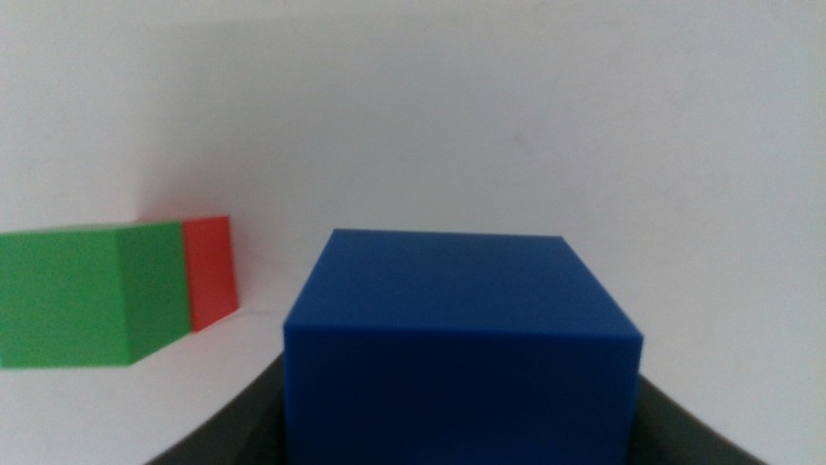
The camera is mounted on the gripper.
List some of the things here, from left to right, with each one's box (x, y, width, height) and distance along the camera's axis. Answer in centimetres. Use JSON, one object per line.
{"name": "green block", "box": [0, 222, 190, 146], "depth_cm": 19.2}
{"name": "red block", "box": [183, 216, 56, 116], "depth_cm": 26.6}

